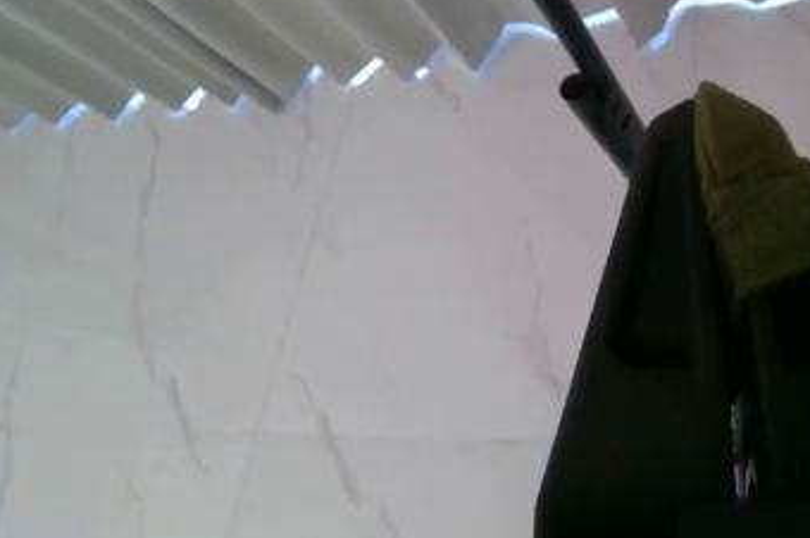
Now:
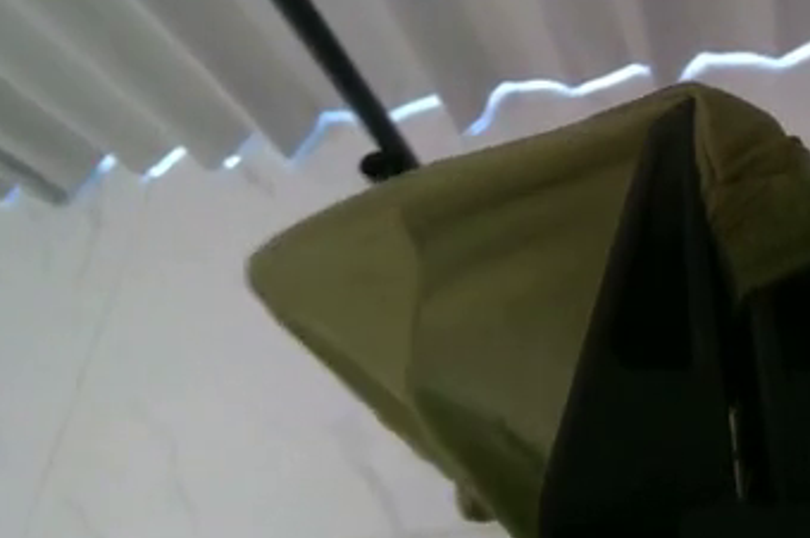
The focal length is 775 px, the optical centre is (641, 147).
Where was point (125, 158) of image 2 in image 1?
[330, 68]
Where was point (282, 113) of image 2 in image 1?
[468, 25]
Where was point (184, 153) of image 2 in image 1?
[381, 64]
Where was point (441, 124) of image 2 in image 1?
[621, 39]
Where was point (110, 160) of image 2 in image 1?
[318, 71]
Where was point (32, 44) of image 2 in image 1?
out of view
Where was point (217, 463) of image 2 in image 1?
[418, 356]
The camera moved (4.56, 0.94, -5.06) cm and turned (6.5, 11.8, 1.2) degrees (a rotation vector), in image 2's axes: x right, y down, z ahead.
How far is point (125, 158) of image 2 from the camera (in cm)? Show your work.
Match in image 1: (330, 68)
Lens distortion: too large to triangulate
Depth by eye ≈ 158.2 cm
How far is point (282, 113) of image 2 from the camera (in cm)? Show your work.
Match in image 1: (468, 25)
Lens distortion: small
With the camera's turn undone = (468, 25) rotated by (-6.5, -11.8, -1.2) degrees = (291, 114)
Shift in x = 291 − 282 = 9 px, too small to triangulate
Depth by eye ≈ 154.8 cm
